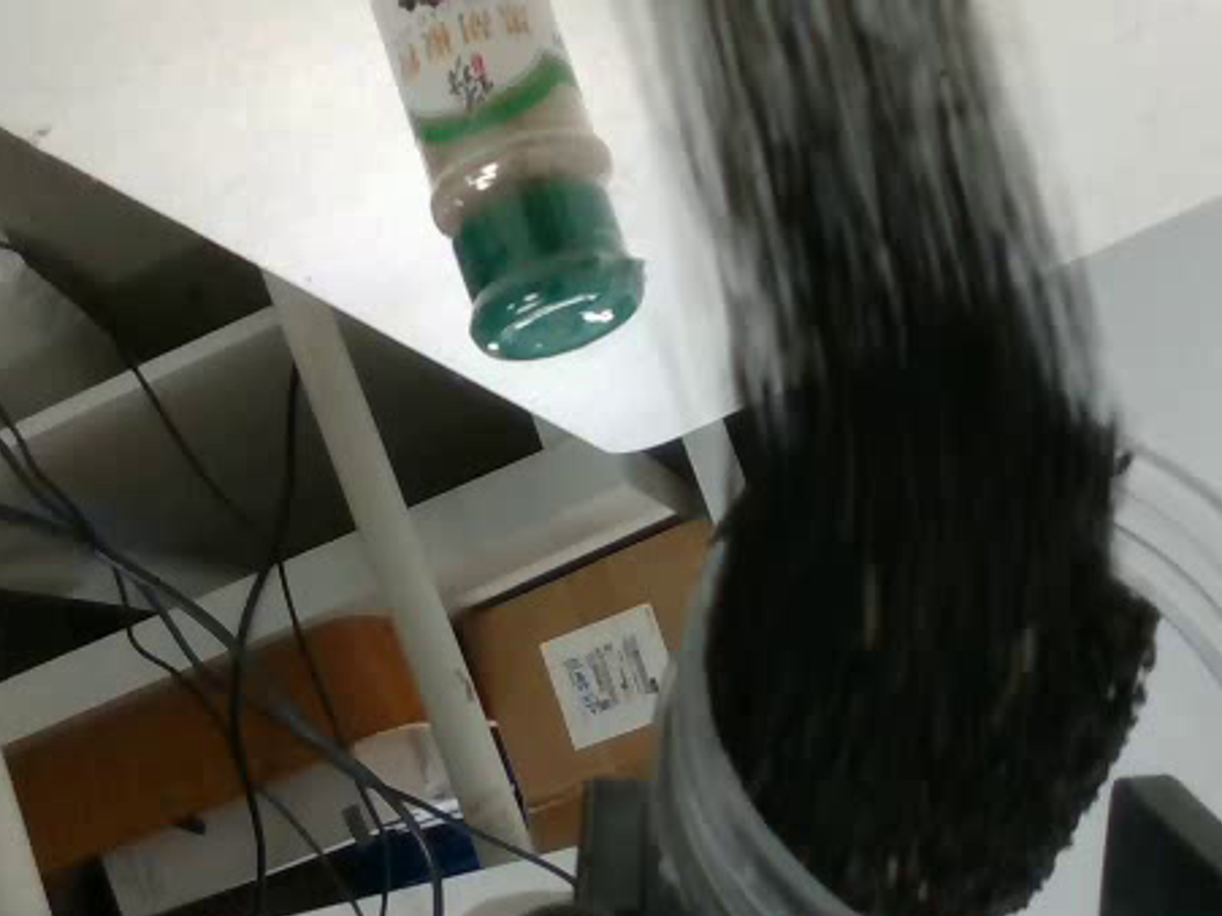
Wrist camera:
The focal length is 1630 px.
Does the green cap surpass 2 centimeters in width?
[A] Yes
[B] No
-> A
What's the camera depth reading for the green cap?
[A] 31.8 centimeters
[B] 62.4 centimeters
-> A
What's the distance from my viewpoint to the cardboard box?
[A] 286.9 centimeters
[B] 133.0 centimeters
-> B
